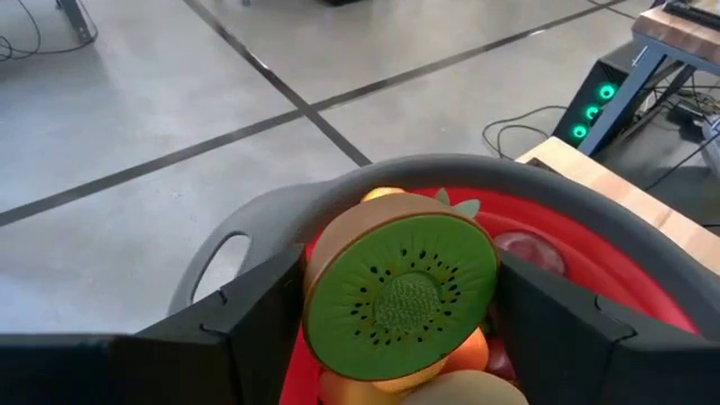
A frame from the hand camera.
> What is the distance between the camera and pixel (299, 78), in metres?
~2.176 metres
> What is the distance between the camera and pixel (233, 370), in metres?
~0.061 metres
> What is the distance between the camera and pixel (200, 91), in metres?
~1.979 metres
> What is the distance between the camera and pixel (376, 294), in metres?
~0.083 metres
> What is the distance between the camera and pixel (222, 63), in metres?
~2.194 metres
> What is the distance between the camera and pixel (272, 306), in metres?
~0.079 metres
